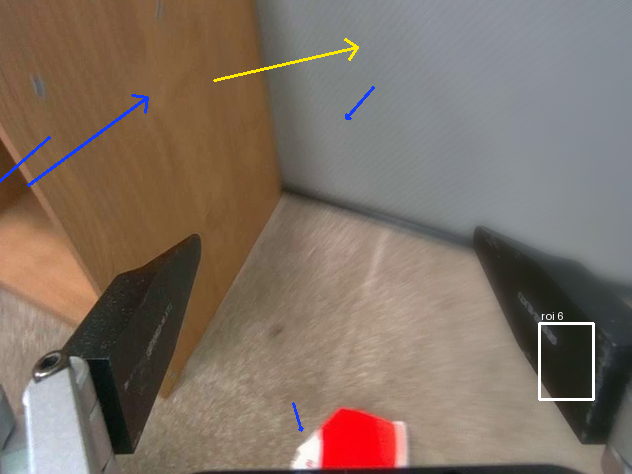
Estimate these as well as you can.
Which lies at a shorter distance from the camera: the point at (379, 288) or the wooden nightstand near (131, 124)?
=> The wooden nightstand near (131, 124)
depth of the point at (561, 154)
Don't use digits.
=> Sixteen inches
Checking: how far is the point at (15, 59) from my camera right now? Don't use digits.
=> Eight inches
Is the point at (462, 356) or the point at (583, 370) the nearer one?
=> The point at (583, 370)
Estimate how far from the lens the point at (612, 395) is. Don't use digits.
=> Three inches
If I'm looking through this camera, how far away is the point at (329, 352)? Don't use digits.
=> Seventeen inches
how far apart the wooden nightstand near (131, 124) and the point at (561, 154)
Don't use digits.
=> Eighteen inches
